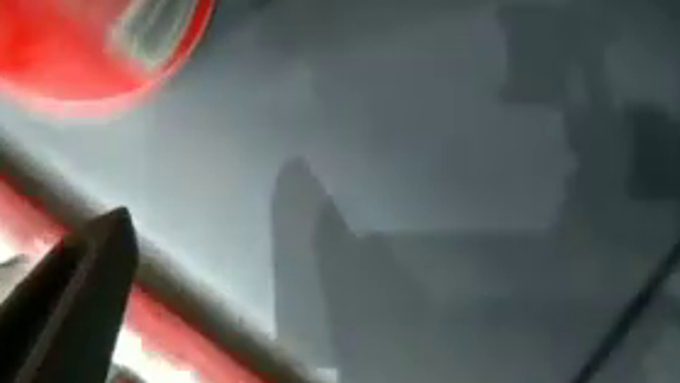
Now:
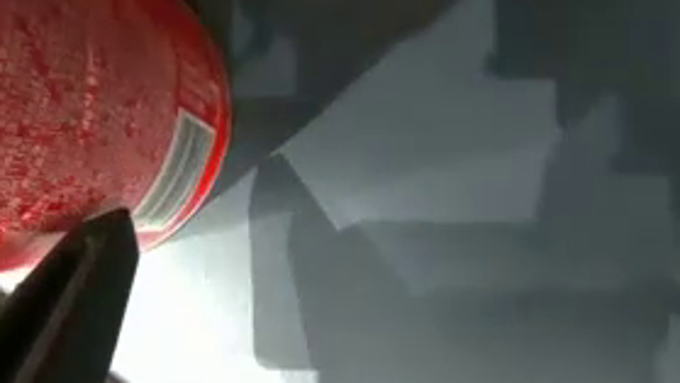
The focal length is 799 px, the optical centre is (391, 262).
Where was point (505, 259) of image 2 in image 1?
[479, 103]
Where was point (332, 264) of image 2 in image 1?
[318, 108]
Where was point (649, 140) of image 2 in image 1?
out of view
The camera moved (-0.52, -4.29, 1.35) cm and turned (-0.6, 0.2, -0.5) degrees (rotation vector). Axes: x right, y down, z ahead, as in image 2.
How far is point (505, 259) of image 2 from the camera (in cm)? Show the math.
In image 1: (479, 103)
Lens distortion: small
Without the rotation = (479, 103) rotated by (0.6, -0.2, 0.5) degrees = (478, 95)
Parallax in y = 95 - 259 = -164 px
Pixels from centre = 95 - 262 = -167 px
Depth = (focal length * move down - pixels from centre * move ahead) / parallax = (799 * (-4.29) - (-167) * 1.35) / (-164) = (-3427.71 - (-225.45)) / (-164) = -3202.26 / (-164) = 19.5 cm
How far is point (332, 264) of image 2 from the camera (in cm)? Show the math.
In image 1: (318, 108)
Lens distortion: small
Without the rotation = (318, 108) rotated by (0.6, -0.2, 0.5) degrees = (316, 99)
Parallax in y = 99 - 264 = -165 px
Pixels from centre = 99 - 262 = -163 px
Depth = (focal length * move down - pixels from centre * move ahead) / parallax = (799 * (-4.29) - (-163) * 1.35) / (-165) = (-3427.71 - (-220.05)) / (-165) = -3207.66 / (-165) = 19.4 cm
